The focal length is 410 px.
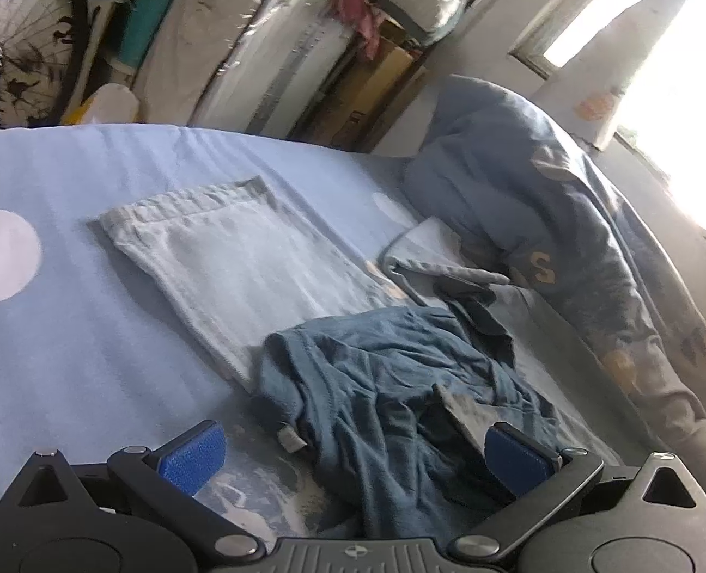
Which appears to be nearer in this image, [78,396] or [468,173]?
[78,396]

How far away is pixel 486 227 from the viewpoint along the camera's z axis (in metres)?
0.686

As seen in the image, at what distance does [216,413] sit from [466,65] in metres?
1.361

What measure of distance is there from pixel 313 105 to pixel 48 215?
1.024m

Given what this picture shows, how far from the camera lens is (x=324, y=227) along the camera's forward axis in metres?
0.473

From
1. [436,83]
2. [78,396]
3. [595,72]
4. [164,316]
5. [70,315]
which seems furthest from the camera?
[436,83]

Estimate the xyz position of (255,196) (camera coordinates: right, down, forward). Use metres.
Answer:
(-0.102, -0.097, 0.419)

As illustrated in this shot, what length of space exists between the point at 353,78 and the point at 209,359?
1.066 m

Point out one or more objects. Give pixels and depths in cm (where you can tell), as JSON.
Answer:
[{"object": "crumpled dark teal shirt", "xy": [384, 389], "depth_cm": 30.4}, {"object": "bicycle wheel", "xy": [2, 46]}, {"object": "blue bedsheet", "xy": [47, 361], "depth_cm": 17.4}]

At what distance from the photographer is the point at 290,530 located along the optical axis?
0.189 metres

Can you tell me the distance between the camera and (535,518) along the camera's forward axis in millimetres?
61

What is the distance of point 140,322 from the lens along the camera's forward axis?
0.754ft

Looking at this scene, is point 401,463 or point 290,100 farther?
point 290,100

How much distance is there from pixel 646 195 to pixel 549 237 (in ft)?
2.291

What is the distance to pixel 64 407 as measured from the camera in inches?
6.46

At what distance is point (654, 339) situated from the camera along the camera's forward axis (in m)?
0.587

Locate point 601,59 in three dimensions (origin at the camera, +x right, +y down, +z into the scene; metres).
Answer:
(0.715, -0.695, 0.900)

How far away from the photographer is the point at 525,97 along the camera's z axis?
113.1cm
